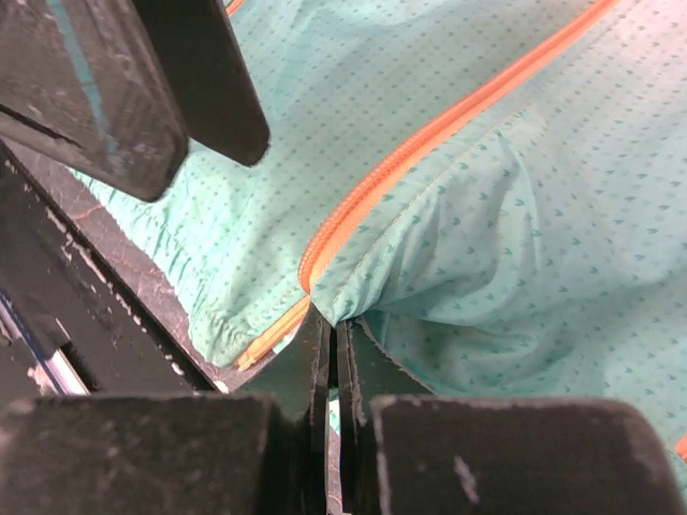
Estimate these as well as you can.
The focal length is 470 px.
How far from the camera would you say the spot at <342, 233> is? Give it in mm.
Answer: 118 mm
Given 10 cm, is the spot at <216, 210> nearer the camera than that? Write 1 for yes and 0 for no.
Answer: 0
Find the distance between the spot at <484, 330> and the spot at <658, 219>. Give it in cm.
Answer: 8.3 cm
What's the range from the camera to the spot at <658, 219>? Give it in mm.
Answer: 177 mm
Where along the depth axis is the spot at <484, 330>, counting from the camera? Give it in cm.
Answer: 16.5 cm
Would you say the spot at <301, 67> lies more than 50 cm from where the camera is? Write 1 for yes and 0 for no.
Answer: 0
